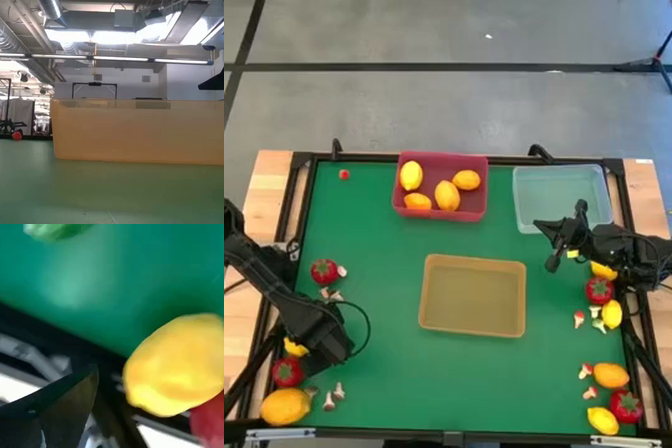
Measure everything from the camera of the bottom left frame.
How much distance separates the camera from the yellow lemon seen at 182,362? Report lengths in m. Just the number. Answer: 0.101
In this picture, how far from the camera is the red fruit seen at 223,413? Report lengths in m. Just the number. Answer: 0.107
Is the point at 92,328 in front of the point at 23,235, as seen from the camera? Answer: No.
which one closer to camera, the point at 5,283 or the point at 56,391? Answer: point at 56,391
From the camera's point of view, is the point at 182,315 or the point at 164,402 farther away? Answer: point at 182,315
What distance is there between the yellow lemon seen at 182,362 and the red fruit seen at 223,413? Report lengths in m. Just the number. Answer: 0.041
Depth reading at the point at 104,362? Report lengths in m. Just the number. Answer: 0.175
